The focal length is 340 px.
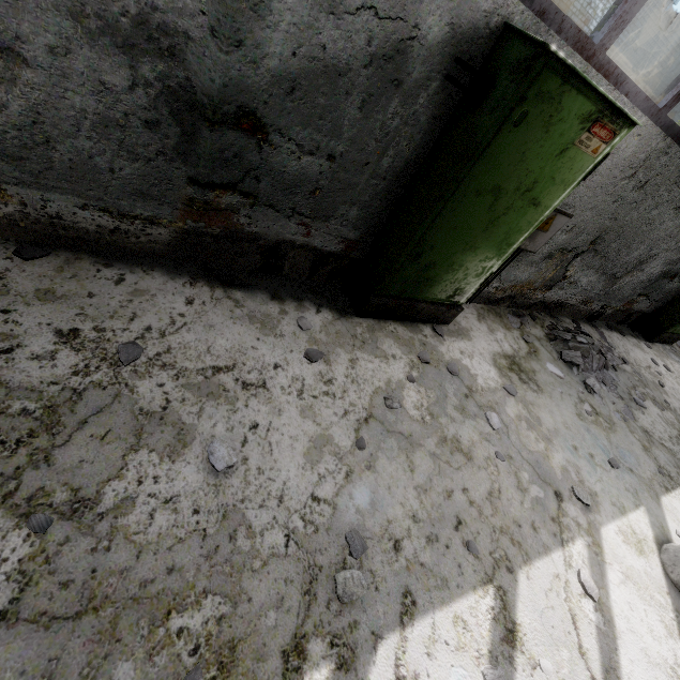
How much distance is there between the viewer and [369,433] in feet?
9.22

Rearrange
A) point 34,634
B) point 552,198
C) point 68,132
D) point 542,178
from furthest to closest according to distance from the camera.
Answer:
point 552,198 → point 542,178 → point 68,132 → point 34,634

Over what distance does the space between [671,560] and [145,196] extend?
224 inches

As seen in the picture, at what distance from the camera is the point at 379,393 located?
10.3 ft

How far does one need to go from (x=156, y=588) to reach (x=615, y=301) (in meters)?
8.12

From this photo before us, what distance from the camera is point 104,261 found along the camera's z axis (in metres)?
2.74

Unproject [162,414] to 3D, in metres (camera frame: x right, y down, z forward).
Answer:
(-1.14, 0.48, 2.19)

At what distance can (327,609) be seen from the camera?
6.31 ft

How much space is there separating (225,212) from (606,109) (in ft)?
9.92

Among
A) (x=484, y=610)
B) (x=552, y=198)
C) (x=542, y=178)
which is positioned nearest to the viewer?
(x=484, y=610)

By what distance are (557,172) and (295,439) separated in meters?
3.08

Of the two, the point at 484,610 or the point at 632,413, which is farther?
the point at 632,413

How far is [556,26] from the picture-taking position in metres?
2.48

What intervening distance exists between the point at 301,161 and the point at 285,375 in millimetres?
1699

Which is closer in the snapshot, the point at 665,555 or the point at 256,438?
the point at 256,438

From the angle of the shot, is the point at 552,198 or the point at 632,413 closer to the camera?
the point at 552,198

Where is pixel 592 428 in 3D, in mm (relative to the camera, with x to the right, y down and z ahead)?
(3200, 1129, 4346)

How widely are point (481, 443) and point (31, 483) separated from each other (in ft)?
10.9

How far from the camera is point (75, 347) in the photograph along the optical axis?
7.30 ft

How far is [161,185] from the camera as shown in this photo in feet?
8.27

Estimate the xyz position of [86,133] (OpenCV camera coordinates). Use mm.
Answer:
(-1591, -1294, 2145)

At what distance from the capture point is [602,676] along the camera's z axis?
2.37 metres

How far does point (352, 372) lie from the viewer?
3159 millimetres
